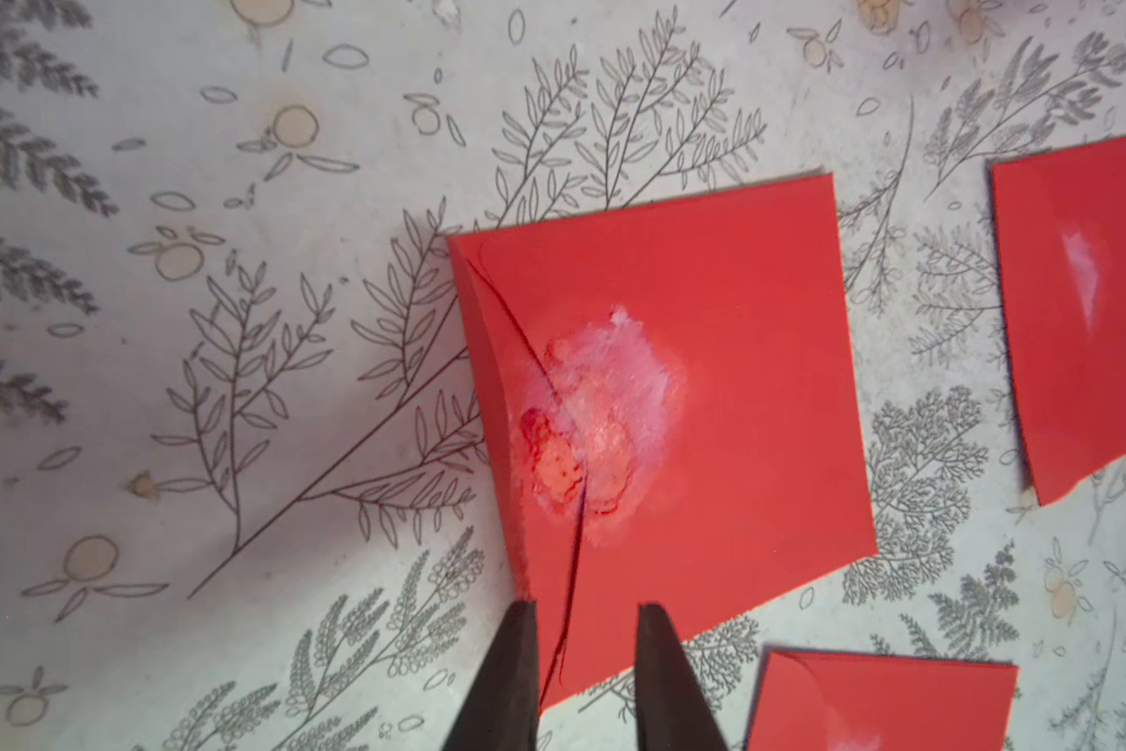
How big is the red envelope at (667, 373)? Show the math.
Physical size ≈ 10.2 cm
Edges: (639, 207), (710, 628)
Size in pixels = √((710 − 639)² + (628 − 207)²) = 427 px
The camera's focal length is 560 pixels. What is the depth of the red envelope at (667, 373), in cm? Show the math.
Depth = focal length × physical size ÷ size in pixels = 560 × 10.2 ÷ 427 = 13.4 cm
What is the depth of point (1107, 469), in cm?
19.5
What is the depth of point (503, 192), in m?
0.125
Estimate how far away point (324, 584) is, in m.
0.117
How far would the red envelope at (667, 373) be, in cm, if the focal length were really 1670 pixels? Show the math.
Depth = focal length × physical size ÷ size in pixels = 1670 × 10.2 ÷ 427 = 39.9 cm
